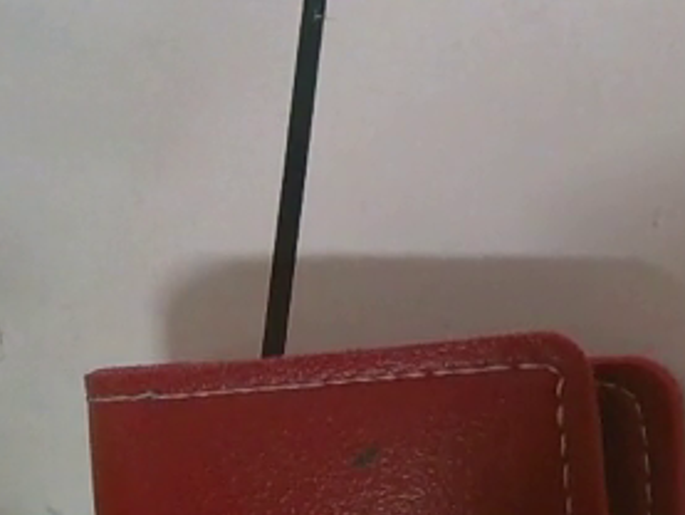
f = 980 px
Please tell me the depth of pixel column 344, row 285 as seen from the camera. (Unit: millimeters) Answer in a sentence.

From where the picture was taken, pixel column 344, row 285 is about 127 millimeters away.

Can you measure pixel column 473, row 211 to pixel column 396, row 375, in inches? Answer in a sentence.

distance from pixel column 473, row 211 to pixel column 396, row 375 is roughly 1.0 inches

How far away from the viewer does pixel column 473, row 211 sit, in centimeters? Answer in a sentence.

Pixel column 473, row 211 appears at a camera distance of 11.5 centimeters.

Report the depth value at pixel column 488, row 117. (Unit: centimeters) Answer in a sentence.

From the lens, pixel column 488, row 117 is about 11.4 centimeters away.

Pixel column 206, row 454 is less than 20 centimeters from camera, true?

Yes

